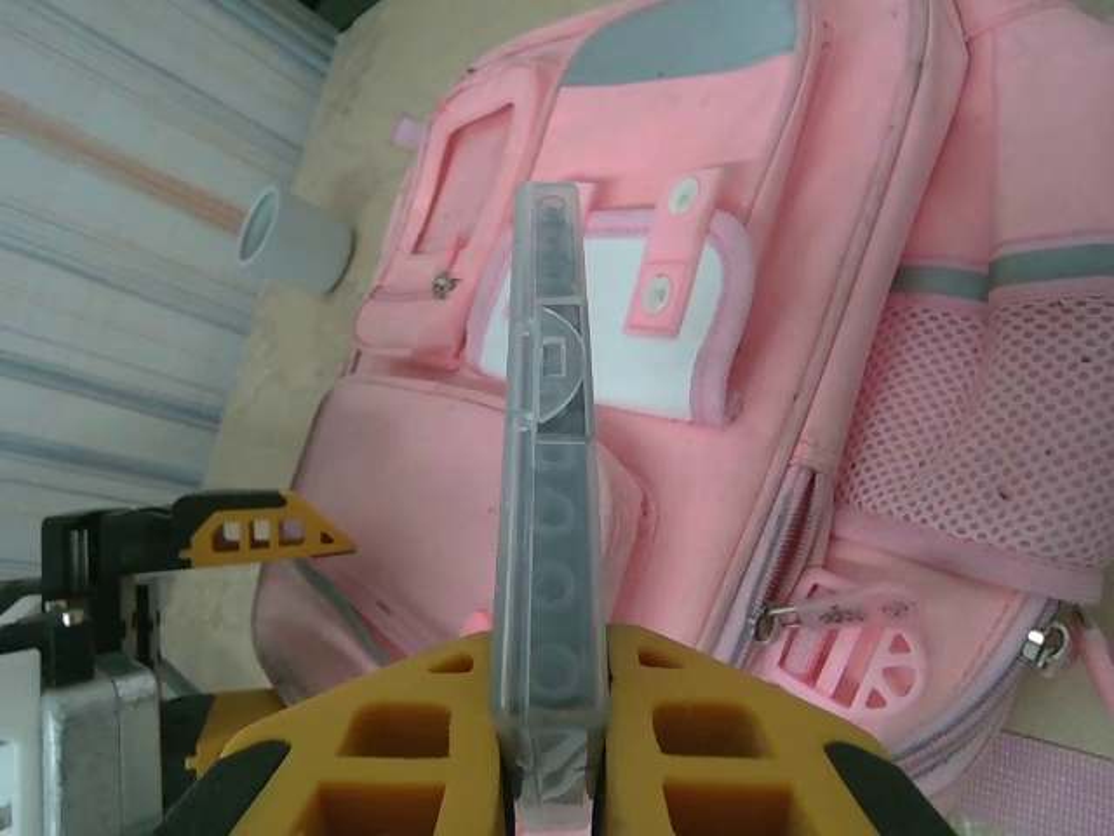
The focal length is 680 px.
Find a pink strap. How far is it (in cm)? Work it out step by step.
Position in the image: (683, 213)
Opposite edges: (649, 335), (695, 171)
Apparent size = sqrt((695 - 649)^2 + (335 - 171)^2) = 170 px
Actual size ≈ 5.6 cm
Depth = focal length * actual size / apparent size = 680 * 5.6 / 170 = 22.4 cm
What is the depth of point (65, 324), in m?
0.677
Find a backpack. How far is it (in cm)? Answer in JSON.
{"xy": [946, 471], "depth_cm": 17.6}
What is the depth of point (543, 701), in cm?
6.2
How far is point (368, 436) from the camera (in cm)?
31.5
